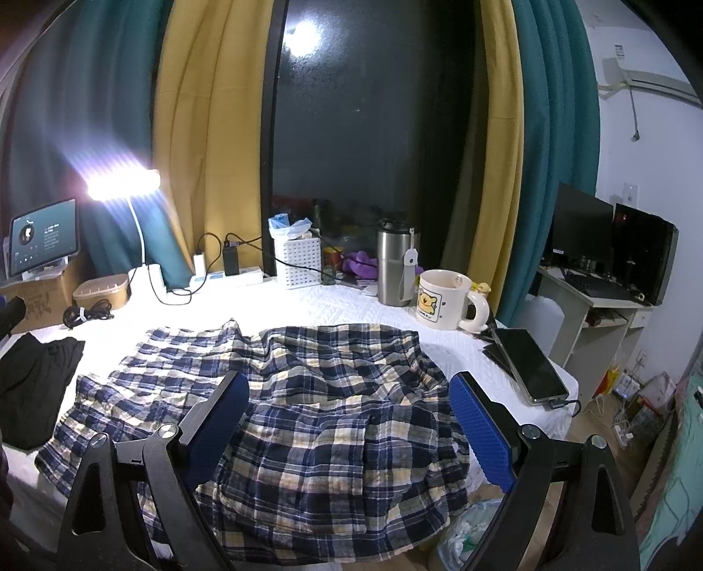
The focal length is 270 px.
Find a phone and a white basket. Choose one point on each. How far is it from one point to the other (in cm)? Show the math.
Phone: pixel (540, 385), depth ≈ 28.8 cm
White basket: pixel (301, 252), depth ≈ 59.0 cm
Difference in the image plane ≈ 42.5 cm
Depth difference = 59.0 - 28.8 = 30.2 cm
Total distance = sqrt(difference in the image plane^2 + depth difference^2) = sqrt(42.5^2 + 30.2^2) = 52.1 cm
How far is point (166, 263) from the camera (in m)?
0.550
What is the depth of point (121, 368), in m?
0.298
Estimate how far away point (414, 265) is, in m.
0.486
